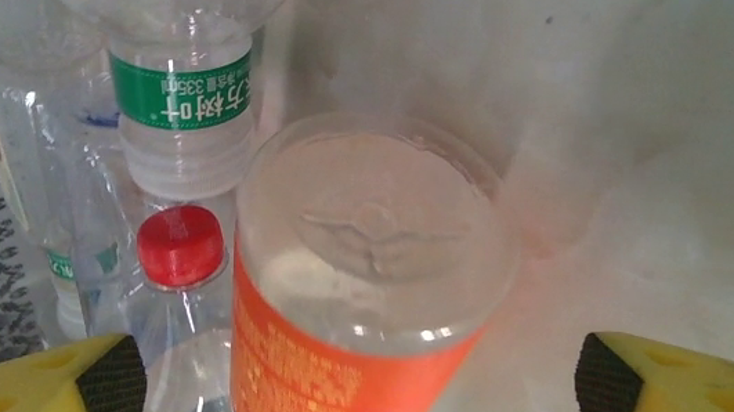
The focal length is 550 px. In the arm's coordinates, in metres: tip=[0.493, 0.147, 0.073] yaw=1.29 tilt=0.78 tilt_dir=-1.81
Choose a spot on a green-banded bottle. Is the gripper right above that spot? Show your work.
Green-banded bottle: at (181, 100)
Spot straight below the gripper: (368, 353)
Error right in the image: about -0.084 m
Error up in the image: about 0.020 m
Image right, in the arm's axes = (cos(yaw), sin(yaw)) = (cos(1.29), sin(1.29)) = (0.277, 0.961)
Image up, in the arm's axes = (-sin(yaw), cos(yaw)) = (-0.961, 0.277)
Move = error right * image right + error up * image up = -0.084 * (0.277, 0.961) + 0.020 * (-0.961, 0.277) = (-0.042, -0.075) m
New position = tip + move = (0.493, 0.147) + (-0.042, -0.075) = (0.451, 0.072) m
Length of the move = sqrt((-0.042)^2 + (-0.075)^2) = 0.086 m
Lined up (within 0.02 m)? 0.086 >= 0.02, so no
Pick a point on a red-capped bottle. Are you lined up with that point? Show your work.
Red-capped bottle: at (181, 245)
Spot straight below the gripper: (368, 353)
Error right in the image: about -0.105 m
Error up in the image: about -0.042 m (as if seen from straight overhead; perspective puts the point's pixel above the landing spot)
Image right, in the arm's axes = (cos(yaw), sin(yaw)) = (cos(1.29), sin(1.29)) = (0.277, 0.961)
Image up, in the arm's axes = (-sin(yaw), cos(yaw)) = (-0.961, 0.277)
Move = error right * image right + error up * image up = -0.105 * (0.277, 0.961) + (-0.042) * (-0.961, 0.277) = (0.011, -0.113) m
New position = tip + move = (0.493, 0.147) + (0.011, -0.113) = (0.504, 0.034) m
Length of the move = sqrt(0.011^2 + (-0.113)^2) = 0.114 m
Lined up (within 0.02 m)? 0.114 >= 0.02, so no
